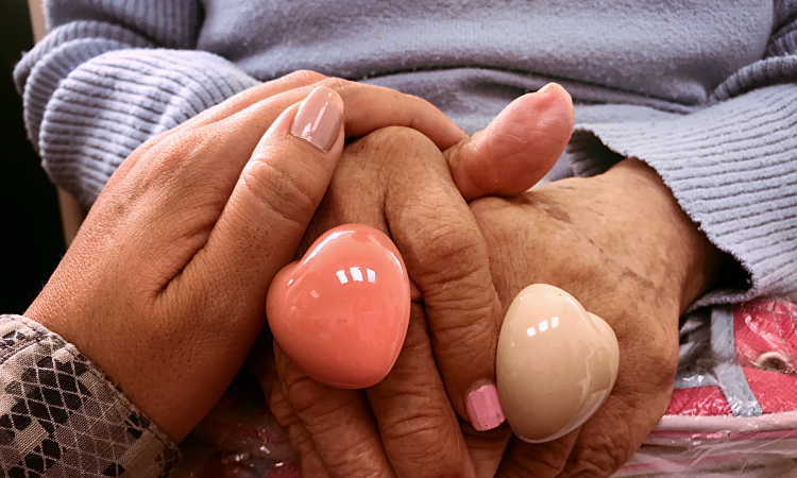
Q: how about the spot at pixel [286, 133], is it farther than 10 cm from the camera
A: yes
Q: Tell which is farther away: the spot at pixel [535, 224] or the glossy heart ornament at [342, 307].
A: the spot at pixel [535, 224]
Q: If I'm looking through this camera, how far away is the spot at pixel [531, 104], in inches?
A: approx. 7.5 in
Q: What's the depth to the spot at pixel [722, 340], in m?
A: approx. 0.239 m
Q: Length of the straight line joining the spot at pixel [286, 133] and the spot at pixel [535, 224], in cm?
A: approx. 9.3 cm
